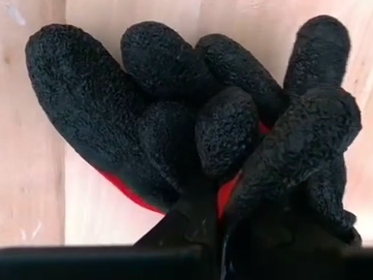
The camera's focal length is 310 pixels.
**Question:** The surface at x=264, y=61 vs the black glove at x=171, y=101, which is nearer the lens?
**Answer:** black glove at x=171, y=101

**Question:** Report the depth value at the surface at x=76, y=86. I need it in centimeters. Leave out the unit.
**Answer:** 9.1

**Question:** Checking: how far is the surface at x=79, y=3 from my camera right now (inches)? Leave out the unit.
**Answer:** 4.1

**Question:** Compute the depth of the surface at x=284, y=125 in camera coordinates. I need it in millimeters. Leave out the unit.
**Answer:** 78

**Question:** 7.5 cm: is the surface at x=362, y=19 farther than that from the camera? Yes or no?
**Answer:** Yes.

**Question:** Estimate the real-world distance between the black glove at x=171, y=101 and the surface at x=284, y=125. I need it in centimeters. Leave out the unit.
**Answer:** 3.7

